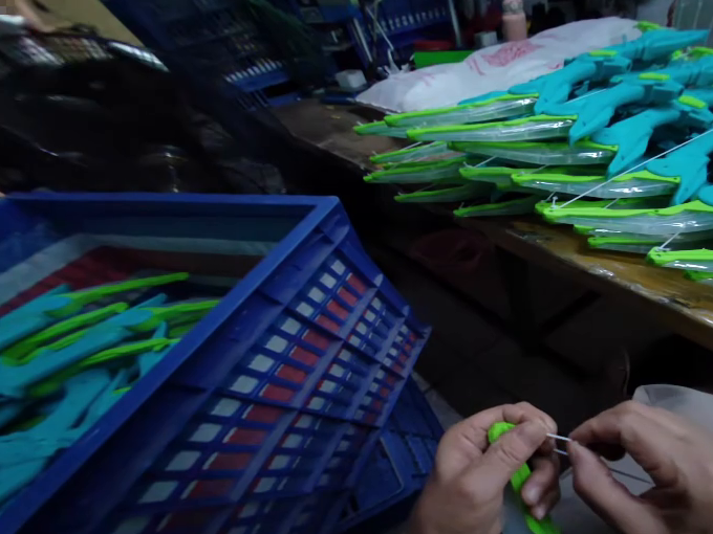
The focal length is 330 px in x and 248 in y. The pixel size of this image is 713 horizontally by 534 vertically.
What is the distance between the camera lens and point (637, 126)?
1.117 feet

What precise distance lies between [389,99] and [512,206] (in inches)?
22.21

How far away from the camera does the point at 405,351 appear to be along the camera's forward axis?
67.3cm

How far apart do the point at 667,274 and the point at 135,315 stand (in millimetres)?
847

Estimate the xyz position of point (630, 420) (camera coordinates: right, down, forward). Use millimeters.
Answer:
(137, 107, 126)

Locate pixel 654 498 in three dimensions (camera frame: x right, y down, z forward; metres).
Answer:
(0.130, 0.144, 0.099)

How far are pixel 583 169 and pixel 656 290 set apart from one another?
22.1cm

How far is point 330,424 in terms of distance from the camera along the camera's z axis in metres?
0.50

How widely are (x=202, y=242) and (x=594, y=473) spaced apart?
681 mm

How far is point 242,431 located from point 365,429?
26.4cm

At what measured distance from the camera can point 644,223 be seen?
0.26 m

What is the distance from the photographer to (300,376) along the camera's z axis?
18.63 inches

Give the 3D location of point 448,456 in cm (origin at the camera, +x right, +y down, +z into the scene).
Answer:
(5.2, 16.0, 19.2)

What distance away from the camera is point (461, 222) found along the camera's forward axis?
1.857ft

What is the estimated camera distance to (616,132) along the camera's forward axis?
340 millimetres

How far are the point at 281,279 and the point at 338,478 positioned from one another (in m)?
0.43

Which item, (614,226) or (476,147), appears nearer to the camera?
(614,226)

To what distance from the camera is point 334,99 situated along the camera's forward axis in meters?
1.25

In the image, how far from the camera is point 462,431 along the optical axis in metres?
0.20
